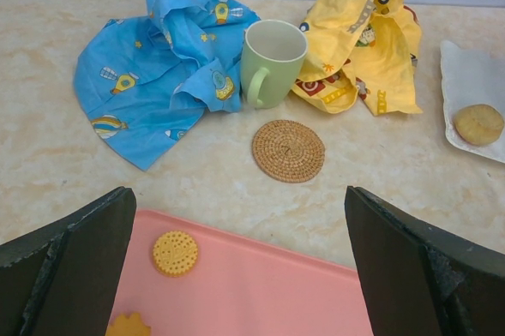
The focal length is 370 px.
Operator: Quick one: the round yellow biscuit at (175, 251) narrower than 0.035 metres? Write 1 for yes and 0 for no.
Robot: 0
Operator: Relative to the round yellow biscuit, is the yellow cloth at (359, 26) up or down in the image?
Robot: up
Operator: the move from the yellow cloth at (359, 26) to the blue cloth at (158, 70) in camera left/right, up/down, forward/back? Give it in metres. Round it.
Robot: 0.29 metres left, then 0.07 metres down, then 0.01 metres back
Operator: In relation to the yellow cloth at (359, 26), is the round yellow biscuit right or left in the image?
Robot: left
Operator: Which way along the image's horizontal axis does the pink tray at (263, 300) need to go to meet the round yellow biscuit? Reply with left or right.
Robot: left
